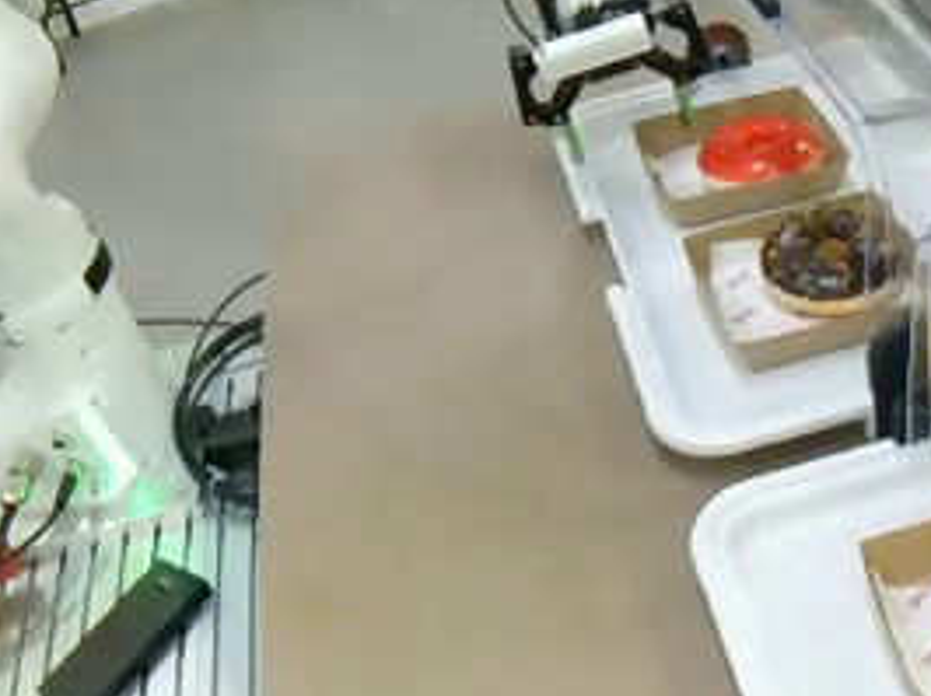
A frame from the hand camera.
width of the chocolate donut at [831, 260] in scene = 89 mm
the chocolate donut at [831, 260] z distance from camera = 822 mm
